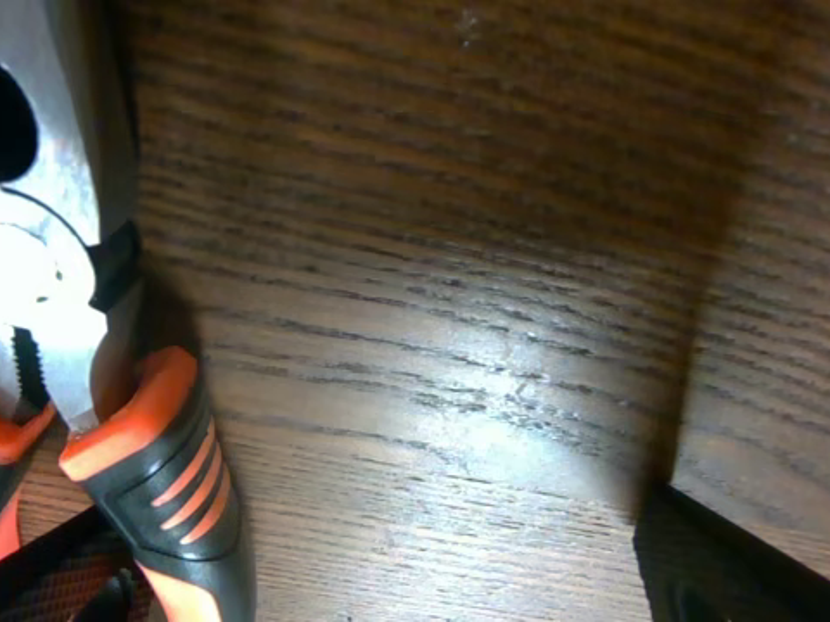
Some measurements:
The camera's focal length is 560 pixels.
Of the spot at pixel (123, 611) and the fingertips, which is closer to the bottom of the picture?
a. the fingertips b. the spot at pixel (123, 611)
b
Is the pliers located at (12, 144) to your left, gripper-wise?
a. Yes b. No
a
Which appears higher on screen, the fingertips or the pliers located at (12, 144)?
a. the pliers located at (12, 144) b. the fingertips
a
